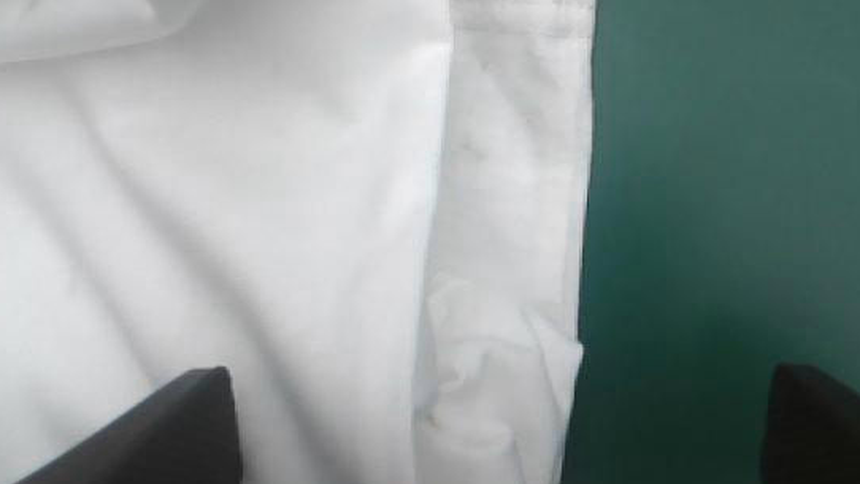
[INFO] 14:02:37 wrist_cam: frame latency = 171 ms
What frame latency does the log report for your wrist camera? 171 ms
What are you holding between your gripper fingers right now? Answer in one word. Nothing
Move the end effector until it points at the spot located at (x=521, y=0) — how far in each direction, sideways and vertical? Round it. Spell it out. Right by one centimetre, then up by six centimetres.
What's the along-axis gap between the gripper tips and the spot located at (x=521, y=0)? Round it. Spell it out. Seven centimetres.
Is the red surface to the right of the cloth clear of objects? The surface to the right of the cloth is green, not red, and no objects are lying on it.
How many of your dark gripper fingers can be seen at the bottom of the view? Two fingers
